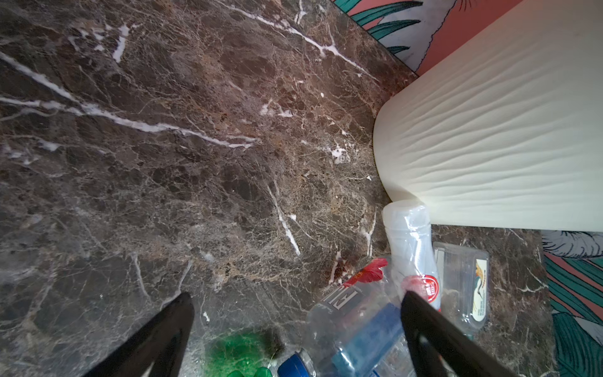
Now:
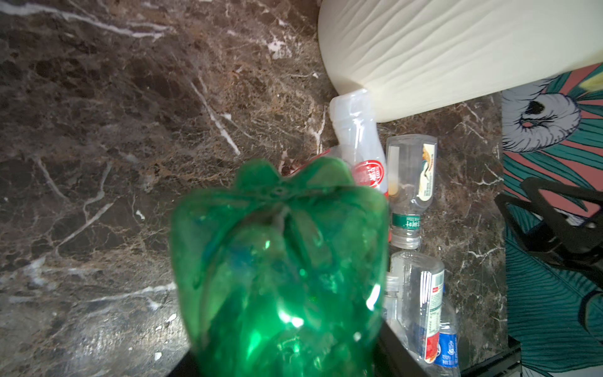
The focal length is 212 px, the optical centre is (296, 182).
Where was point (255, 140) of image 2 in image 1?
[314, 240]
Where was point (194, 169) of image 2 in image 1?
[259, 269]
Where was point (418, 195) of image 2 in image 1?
[472, 314]
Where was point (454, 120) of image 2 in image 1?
hidden
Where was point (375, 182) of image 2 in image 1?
[430, 297]
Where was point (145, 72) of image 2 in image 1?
[233, 177]
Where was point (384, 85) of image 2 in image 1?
[440, 202]
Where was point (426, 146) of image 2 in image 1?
[478, 262]
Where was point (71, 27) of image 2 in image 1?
[186, 140]
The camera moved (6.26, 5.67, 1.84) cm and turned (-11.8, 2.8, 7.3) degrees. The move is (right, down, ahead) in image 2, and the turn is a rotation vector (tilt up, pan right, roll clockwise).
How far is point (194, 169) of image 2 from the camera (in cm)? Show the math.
In image 1: (259, 269)
Lens distortion: small
With the camera's turn undone = (259, 269) rotated by (11.8, -2.8, -7.3) degrees = (259, 226)
Disparity in x = 259 - 194 = 65 px
Pixels from centre = 259 - 296 = -37 px
Depth = (focal length * move right - pixels from centre * move ahead) / disparity = (212 * 6.26 - (-37) * 1.84) / 65 = (1327.12 - (-68.08)) / 65 = 1395.2 / 65 = 21.5 cm
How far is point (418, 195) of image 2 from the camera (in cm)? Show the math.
In image 1: (472, 314)
Lens distortion: small, but non-square pixels can throw off triangulation
Depth: about 30.6 cm
